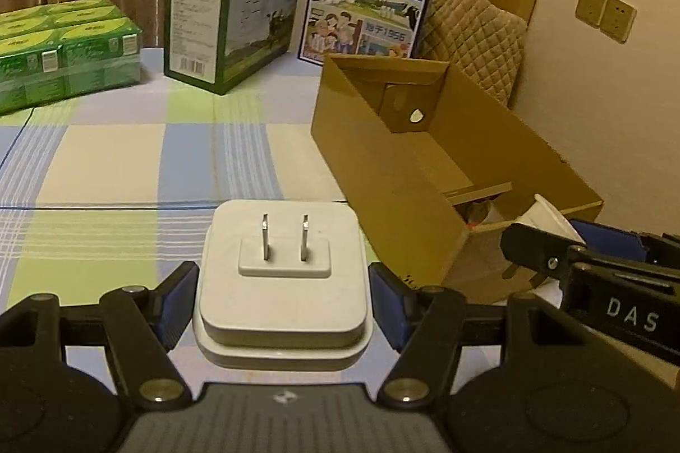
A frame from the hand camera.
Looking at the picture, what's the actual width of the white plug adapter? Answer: 5.4cm.
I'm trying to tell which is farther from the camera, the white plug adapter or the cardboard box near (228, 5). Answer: The cardboard box.
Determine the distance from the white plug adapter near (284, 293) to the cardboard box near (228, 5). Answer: 54.0cm.
